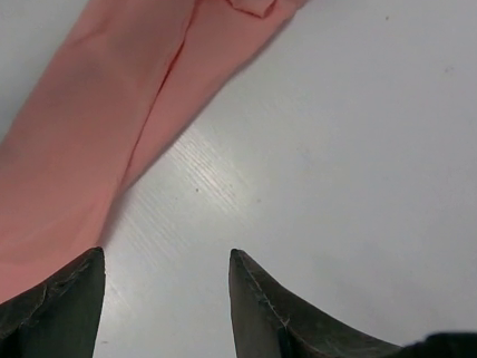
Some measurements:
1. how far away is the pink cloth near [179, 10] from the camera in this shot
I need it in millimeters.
489 mm
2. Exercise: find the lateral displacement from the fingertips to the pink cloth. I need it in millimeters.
Right: 1 mm
